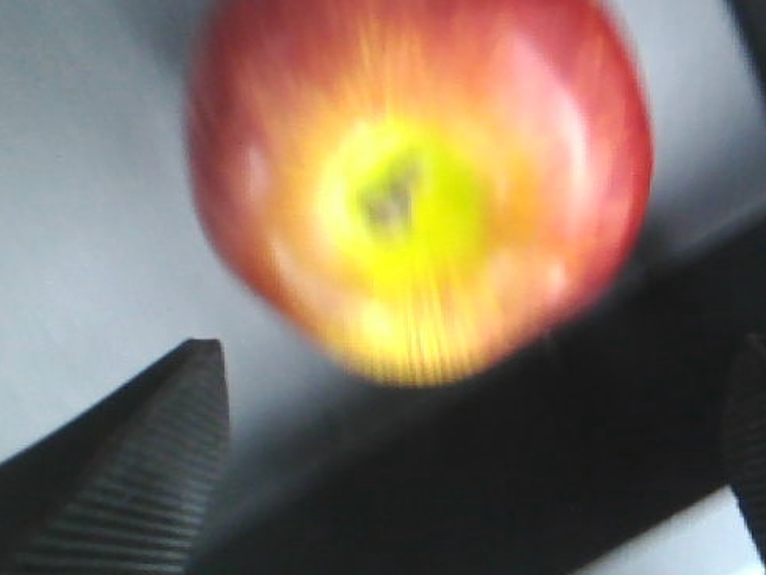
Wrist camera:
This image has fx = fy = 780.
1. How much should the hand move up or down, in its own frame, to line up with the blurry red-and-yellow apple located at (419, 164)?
3.5 cm up
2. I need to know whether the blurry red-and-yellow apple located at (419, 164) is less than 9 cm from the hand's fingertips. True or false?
True
